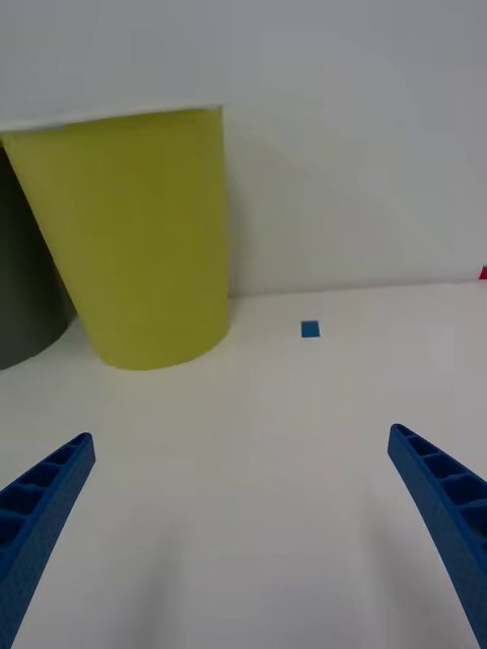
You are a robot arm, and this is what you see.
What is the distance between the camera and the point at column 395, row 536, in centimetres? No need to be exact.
Approximately 22 cm
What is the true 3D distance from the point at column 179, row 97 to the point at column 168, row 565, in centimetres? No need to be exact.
Approximately 44 cm
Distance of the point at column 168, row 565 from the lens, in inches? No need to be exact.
Approximately 9 in
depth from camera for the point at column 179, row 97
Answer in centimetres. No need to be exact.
Approximately 43 cm
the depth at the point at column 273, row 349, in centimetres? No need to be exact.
Approximately 42 cm
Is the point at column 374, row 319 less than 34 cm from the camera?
No
